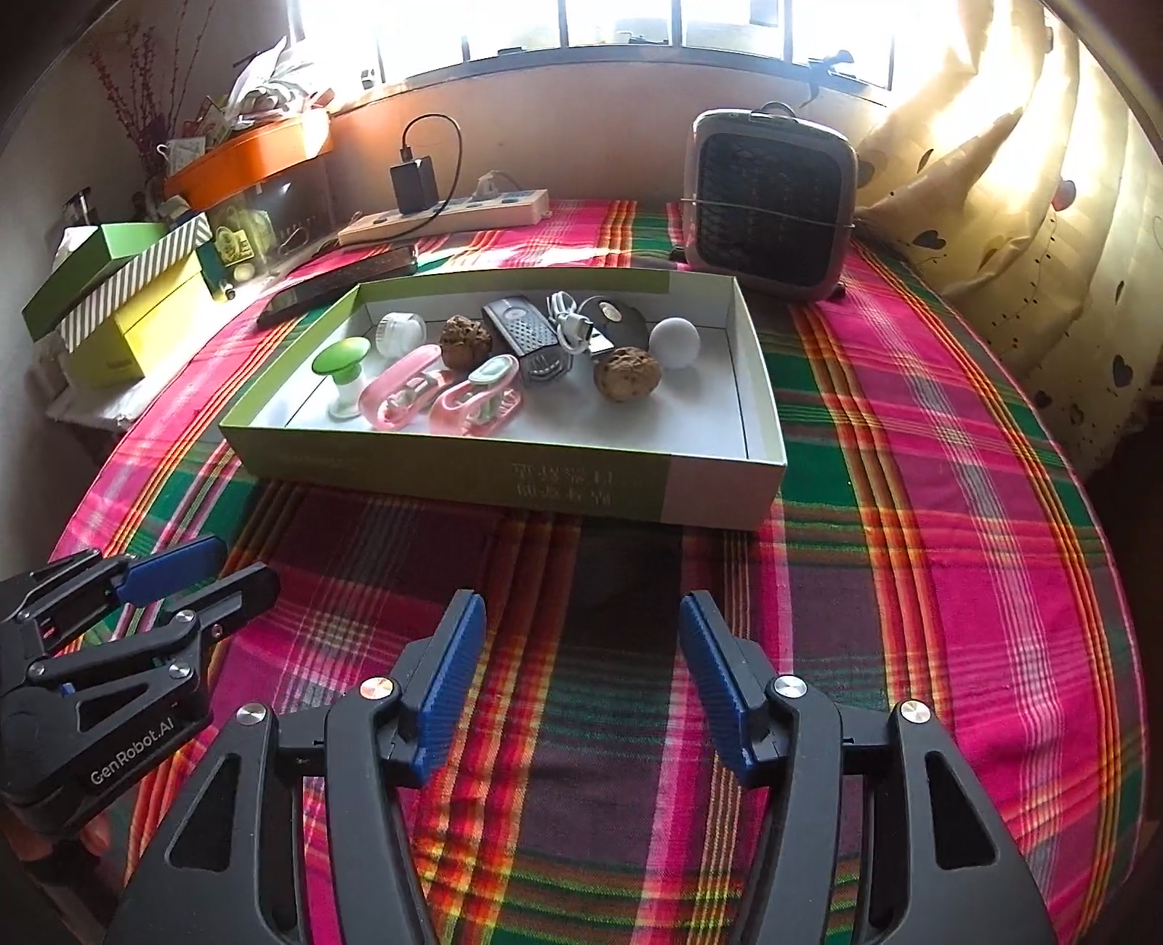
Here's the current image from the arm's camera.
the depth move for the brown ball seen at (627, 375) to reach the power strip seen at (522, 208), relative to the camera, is farther
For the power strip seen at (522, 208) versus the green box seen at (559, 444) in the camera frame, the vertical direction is up.
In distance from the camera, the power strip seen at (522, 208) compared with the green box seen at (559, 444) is farther.
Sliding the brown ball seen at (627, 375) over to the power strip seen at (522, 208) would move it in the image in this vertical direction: up.
